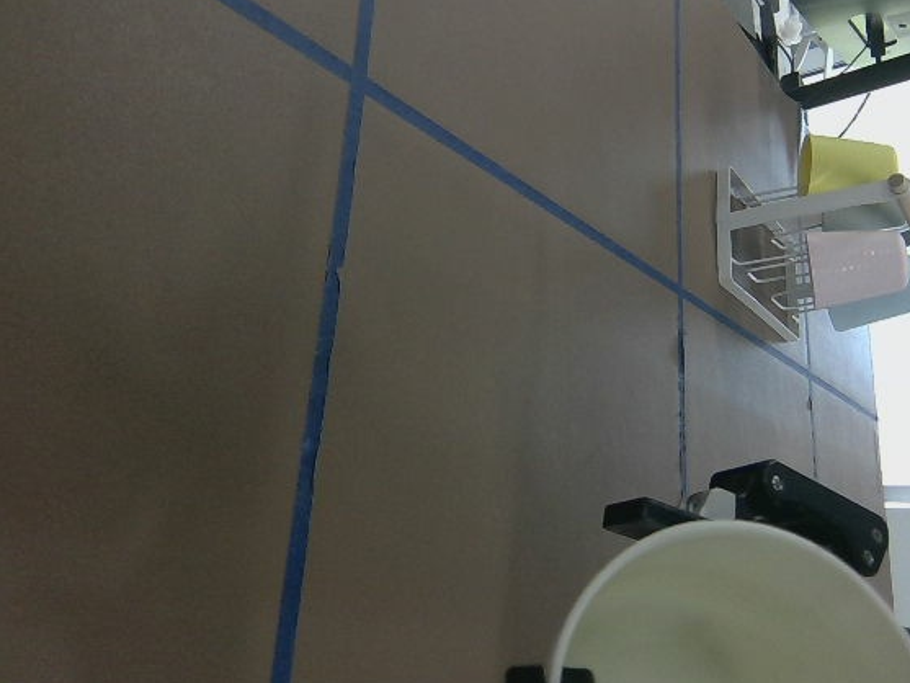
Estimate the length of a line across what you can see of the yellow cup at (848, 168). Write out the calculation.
Real size ≈ 4.7 cm
Opposite edges: (848, 139), (848, 187)
Apparent size = 187 - 139 = 48 px
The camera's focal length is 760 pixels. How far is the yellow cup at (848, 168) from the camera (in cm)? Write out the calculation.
Distance from the camera = focal length × real size / apparent size = 760 × 4.7 / 48 = 74.4 cm
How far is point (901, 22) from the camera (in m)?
1.135
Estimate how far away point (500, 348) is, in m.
0.454
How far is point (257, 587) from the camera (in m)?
0.302
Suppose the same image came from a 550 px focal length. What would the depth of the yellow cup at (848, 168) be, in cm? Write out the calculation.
Distance from the camera = focal length × real size / apparent size = 550 × 4.7 / 48 = 53.9 cm
